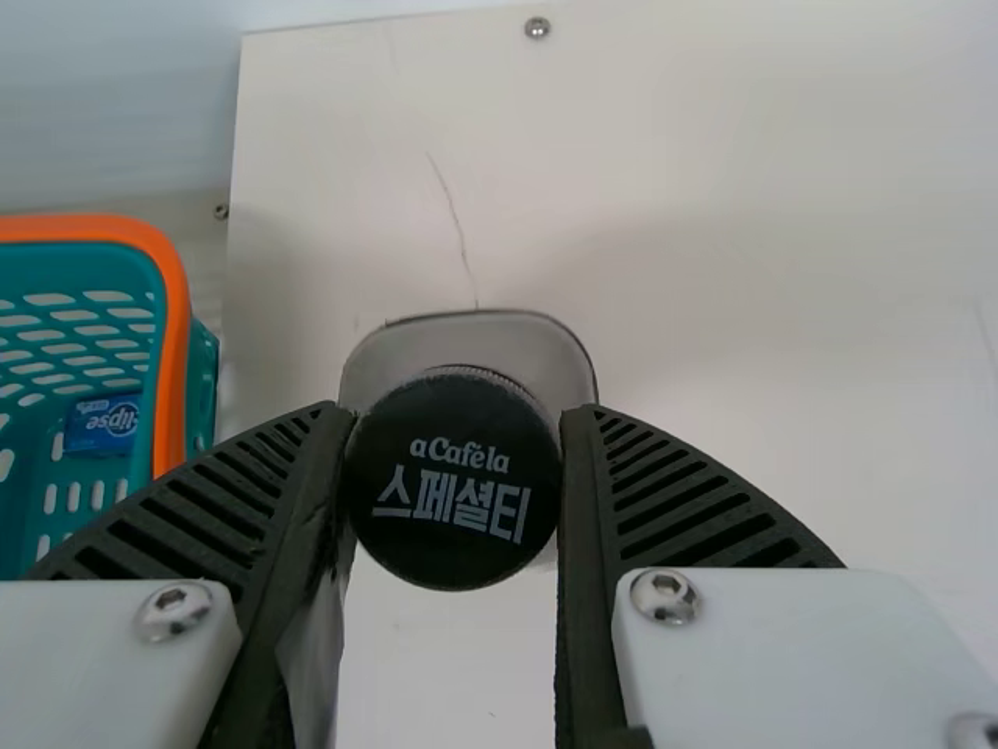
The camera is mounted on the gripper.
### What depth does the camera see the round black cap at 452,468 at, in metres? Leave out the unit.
0.10

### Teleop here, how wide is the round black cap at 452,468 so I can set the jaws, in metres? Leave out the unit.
0.04

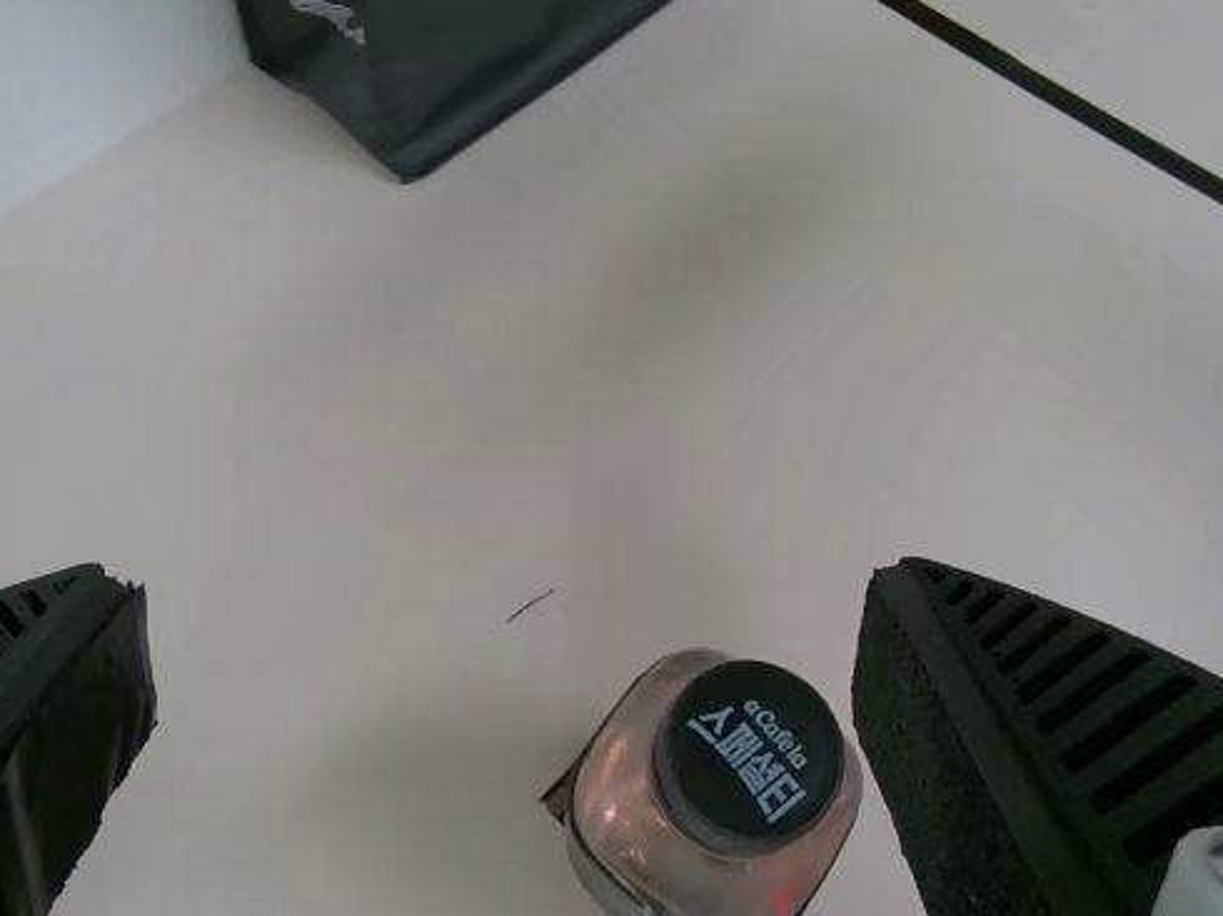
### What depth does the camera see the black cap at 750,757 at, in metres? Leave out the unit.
0.20

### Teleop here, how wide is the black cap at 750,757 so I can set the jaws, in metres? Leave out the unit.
0.04

